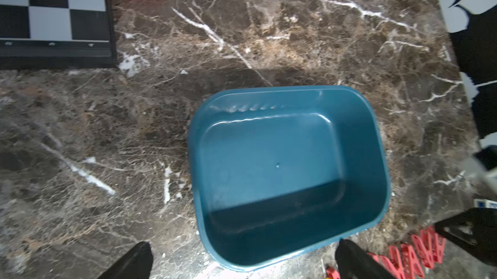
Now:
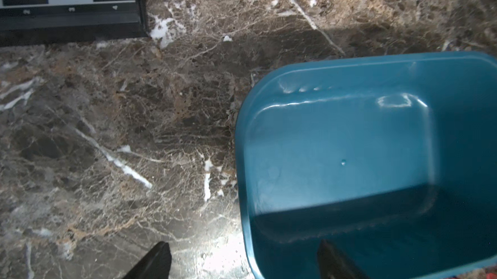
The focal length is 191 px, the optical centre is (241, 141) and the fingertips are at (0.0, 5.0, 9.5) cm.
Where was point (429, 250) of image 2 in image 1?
[342, 222]
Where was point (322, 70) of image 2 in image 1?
[255, 94]
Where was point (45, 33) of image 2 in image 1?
[18, 60]
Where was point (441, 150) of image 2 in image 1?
[344, 153]
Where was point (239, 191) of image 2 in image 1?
[195, 192]
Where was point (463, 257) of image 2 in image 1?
[358, 223]
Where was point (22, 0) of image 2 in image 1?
[5, 34]
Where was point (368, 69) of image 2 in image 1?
[288, 94]
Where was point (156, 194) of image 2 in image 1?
[119, 200]
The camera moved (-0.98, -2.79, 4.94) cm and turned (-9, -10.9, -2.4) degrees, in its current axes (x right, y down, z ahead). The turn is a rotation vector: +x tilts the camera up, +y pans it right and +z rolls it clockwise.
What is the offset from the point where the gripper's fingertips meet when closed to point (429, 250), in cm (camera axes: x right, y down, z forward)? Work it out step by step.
Same point in image 1: (342, 222)
Lens distortion: small
Corrected for the turn = (342, 222) rotated by (9, 10.9, 2.4) degrees = (383, 201)
Disparity in y = 201 − 250 = -49 px
Pixels from centre = 201 − 141 = 60 px
Depth = (focal length × move down − pixels from centre × move ahead) / disparity = (191 × (-2.79) − 60 × 4.94) / (-49) = (-532.89 − 296.4) / (-49) = -829.29 / (-49) = 16.9 cm
Right of the camera ≈ 16.8 cm
Down from the camera ≈ 9.2 cm
Offset = (right, down, depth) − fingertips = (16.8, 9.2, 16.9) − (0.0, 5.0, 9.5) = (16.8, 4.2, 7.4) cm
Would the fingertips close on that exact spot? no
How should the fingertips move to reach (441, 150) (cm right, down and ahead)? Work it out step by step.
Same point in image 1: (344, 153)
Lens distortion: small
Corrected for the turn = (344, 153) rotated by (9, 10.9, 2.4) degrees = (397, 128)
Disparity in x = 397 − 441 = -44 px
Pixels from centre = 397 − 241 = 156 px
Depth = (focal length × move right − pixels from centre × move ahead) / disparity = (191 × (-0.98) − 156 × 4.94) / (-44) = (-187.18 − 770.64) / (-44) = -957.82 / (-44) = 21.8 cm
Right of the camera ≈ 23.0 cm
Down from the camera ≈ 1.0 cm
Offset = (right, down, depth) − fingertips = (23.0, 1.0, 21.8) − (0.0, 5.0, 9.5) = (23.0, -4.0, 12.3) cm
Would the fingertips close on that exact spot? no
